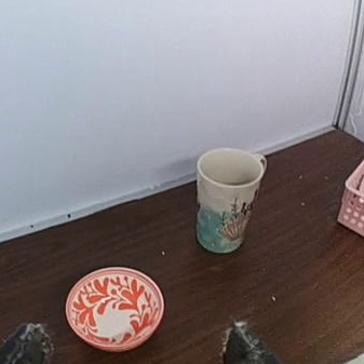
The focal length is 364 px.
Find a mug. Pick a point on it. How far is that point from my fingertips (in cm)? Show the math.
Where the fingertips would meet: pixel (133, 343), depth ≈ 9.3 cm
Mug: pixel (229, 199), depth ≈ 46.0 cm
Ahead = object depth - fingertip depth = 46.0 - 9.3 = 36.7 cm
Right of the fingertips ≈ 13.0 cm
Down from the fingertips ≈ 0.4 cm
Total distance = √(ahead² + right² + down²) = √(36.7² + 13.0² + 0.4²) = 38.9 cm
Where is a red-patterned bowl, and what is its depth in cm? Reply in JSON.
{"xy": [116, 306], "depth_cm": 44.1}
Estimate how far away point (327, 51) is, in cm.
74.4
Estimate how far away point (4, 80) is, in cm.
48.8
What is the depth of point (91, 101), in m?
0.561
